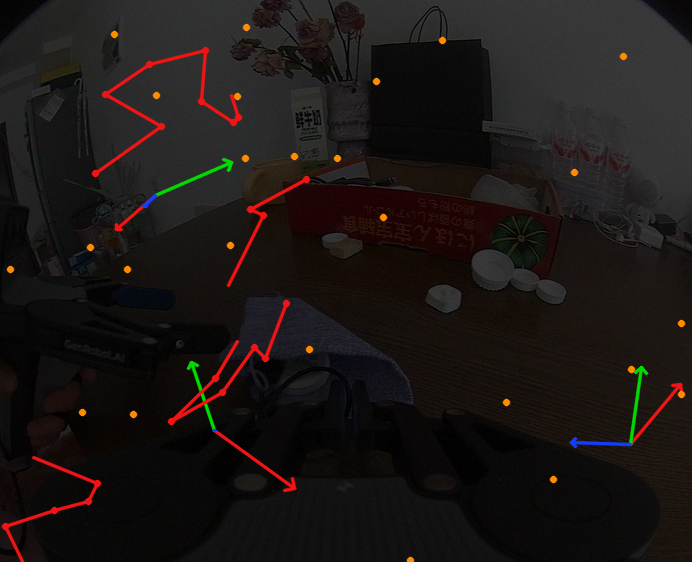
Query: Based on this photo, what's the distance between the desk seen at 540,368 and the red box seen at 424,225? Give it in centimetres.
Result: 19.0 centimeters
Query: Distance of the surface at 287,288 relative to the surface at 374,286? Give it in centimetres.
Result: 8.2 centimeters
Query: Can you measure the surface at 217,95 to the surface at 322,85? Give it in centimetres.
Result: 48.8 centimeters
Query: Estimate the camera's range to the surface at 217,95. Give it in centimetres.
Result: 91.5 centimeters
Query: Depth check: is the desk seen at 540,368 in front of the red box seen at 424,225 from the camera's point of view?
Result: Yes
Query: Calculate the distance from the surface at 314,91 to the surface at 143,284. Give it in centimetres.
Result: 57.8 centimeters
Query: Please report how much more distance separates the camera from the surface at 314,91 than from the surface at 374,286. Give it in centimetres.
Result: 32.2 centimeters
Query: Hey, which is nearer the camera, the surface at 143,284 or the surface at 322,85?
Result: The surface at 143,284
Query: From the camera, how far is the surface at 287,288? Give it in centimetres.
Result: 30.3 centimeters
